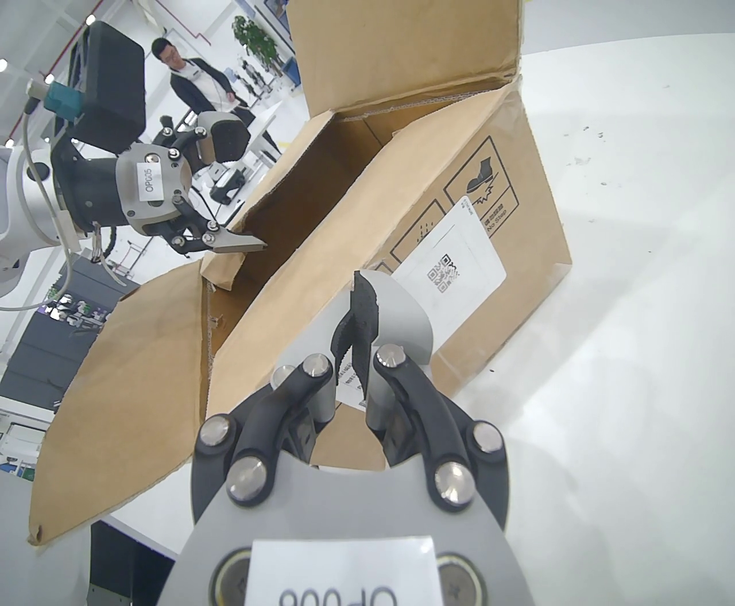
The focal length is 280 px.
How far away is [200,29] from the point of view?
14.923 ft

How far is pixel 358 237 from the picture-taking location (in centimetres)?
15.1

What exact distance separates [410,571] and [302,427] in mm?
43

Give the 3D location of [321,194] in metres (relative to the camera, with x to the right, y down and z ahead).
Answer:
(-0.047, -0.117, 0.327)

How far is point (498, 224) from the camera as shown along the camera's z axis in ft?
0.51

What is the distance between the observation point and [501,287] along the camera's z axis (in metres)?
0.18

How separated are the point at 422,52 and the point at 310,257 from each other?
0.15m

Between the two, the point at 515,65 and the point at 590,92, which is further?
the point at 590,92

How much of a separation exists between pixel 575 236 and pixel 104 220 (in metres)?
0.40

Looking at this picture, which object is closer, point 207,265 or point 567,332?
point 567,332

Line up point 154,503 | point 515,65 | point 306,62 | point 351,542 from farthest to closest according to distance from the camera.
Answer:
point 154,503 > point 306,62 > point 515,65 > point 351,542

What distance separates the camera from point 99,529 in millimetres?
336

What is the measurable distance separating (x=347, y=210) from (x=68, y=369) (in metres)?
5.72

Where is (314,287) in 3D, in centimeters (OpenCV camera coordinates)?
(-2.7, -0.3, 15.9)

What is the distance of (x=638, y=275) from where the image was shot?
0.18 metres

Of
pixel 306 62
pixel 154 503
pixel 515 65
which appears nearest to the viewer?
pixel 515 65

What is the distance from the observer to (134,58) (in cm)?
15.1

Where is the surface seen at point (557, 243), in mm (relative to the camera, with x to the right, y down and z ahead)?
(140, -36, 189)

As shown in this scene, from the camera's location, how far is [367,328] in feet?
0.33

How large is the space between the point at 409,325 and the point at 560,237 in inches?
6.47

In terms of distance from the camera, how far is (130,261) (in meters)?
4.33

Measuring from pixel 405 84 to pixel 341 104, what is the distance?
0.10 metres

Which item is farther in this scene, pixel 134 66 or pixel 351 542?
pixel 134 66
